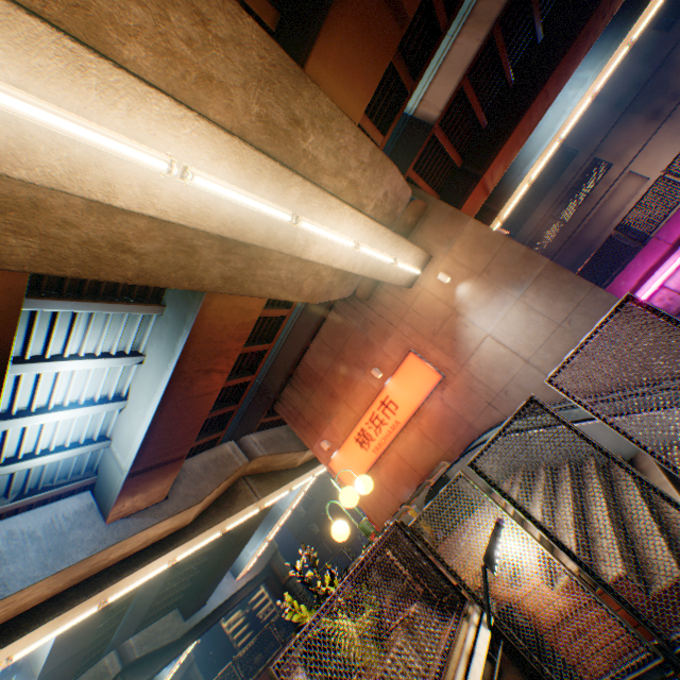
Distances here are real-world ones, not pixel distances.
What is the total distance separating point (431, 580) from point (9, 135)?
6.60m

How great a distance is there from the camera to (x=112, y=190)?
4.29m

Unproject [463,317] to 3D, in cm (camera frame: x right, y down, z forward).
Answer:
(454, -84, 1248)

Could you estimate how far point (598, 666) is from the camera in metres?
3.54

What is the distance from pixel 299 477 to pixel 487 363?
12889mm

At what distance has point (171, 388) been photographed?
9.56 meters

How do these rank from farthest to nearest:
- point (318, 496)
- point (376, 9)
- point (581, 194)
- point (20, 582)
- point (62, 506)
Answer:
point (318, 496) > point (581, 194) > point (62, 506) > point (20, 582) > point (376, 9)

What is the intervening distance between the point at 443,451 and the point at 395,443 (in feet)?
6.43

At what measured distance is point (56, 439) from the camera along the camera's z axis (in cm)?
975

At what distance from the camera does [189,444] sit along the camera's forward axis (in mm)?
12047

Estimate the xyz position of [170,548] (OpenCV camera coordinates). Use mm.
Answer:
(-6523, 8036, 13086)

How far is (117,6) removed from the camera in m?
3.78

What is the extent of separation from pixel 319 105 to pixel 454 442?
37.6ft

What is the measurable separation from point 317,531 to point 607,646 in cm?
5048

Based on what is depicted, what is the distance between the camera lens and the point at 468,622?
13.3 feet

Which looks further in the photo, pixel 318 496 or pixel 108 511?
pixel 318 496

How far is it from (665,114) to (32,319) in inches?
1685

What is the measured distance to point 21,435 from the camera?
904cm

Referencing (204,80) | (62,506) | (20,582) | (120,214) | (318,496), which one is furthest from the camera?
(318,496)

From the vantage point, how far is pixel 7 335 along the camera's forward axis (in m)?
5.83

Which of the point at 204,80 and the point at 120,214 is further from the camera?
the point at 120,214

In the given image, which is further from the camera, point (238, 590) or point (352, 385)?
point (238, 590)

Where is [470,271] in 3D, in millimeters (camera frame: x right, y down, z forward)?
(4716, -2483, 12320)
